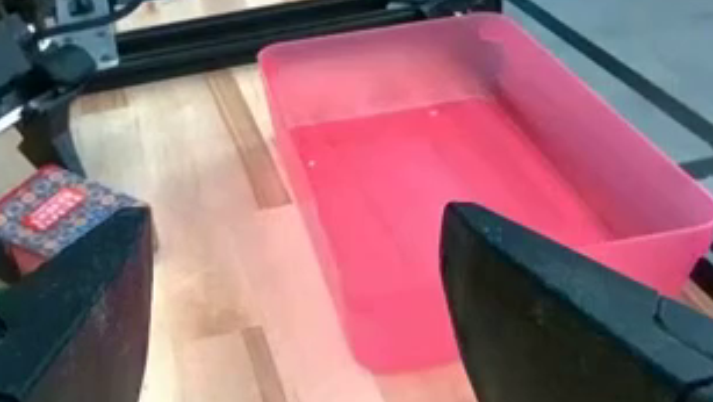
please estimate depth for the spot at x=702, y=240
Tell me briefly.
Roughly 39.7 cm from the viewpoint.

For this image, is the spot at x=430, y=270 less than 70 cm away from the camera? Return a boolean.
true

Estimate how far from the lens the spot at x=275, y=391 is. Tell me briefly.
39.5 cm, roughly.

Depth estimate for the spot at x=128, y=314, please. Answer in a sentence.
The spot at x=128, y=314 sits about 8.8 cm away.

Who's closer to the camera, the spot at x=456, y=117 or the spot at x=560, y=321? Tell me briefly.
The spot at x=560, y=321, by the look of it.

Are the camera and the spot at x=558, y=396 less than 10 cm apart? Return a boolean.
true

distance the spot at x=456, y=117 and the spot at x=430, y=270
Tell me briefly.
18.0 cm or so.

